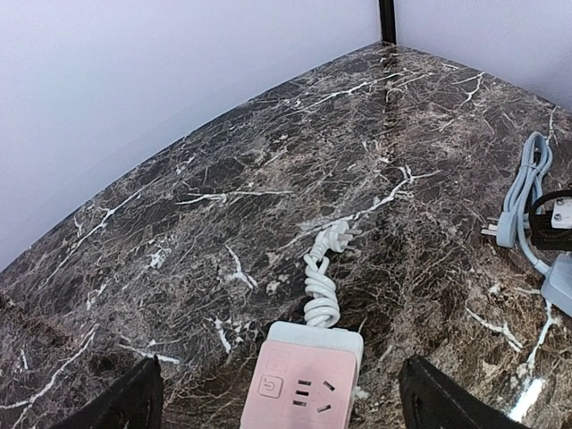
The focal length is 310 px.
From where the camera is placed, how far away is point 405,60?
586 mm

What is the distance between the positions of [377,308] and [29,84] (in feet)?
1.93

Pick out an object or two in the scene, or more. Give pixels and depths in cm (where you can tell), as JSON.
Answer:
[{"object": "short twisted-up cord", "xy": [319, 290]}, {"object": "marble table", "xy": [178, 179], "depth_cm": 46.6}, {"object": "pink power strip", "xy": [307, 389], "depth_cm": 15.4}, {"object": "white plug", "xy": [339, 237], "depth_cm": 29.8}]

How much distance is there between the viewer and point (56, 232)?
1.518ft

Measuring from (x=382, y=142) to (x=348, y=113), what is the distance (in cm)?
9.7

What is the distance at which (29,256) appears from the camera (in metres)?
0.44

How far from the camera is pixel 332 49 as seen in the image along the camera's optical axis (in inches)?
26.00

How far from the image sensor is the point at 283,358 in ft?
0.56

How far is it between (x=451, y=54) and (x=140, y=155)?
76.0cm

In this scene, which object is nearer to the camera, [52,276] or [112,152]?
[52,276]

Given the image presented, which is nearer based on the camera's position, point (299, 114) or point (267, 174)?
point (267, 174)

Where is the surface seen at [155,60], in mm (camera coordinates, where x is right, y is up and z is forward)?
(-218, 274, 465)

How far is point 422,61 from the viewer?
569mm

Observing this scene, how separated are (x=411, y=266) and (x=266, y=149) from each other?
0.912 ft

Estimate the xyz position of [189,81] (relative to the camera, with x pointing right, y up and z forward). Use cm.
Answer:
(-16.9, 25.2, 52.5)

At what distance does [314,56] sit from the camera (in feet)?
2.11

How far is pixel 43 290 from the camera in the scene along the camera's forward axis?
1.240 feet

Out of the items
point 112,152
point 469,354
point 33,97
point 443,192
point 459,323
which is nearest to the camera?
point 469,354
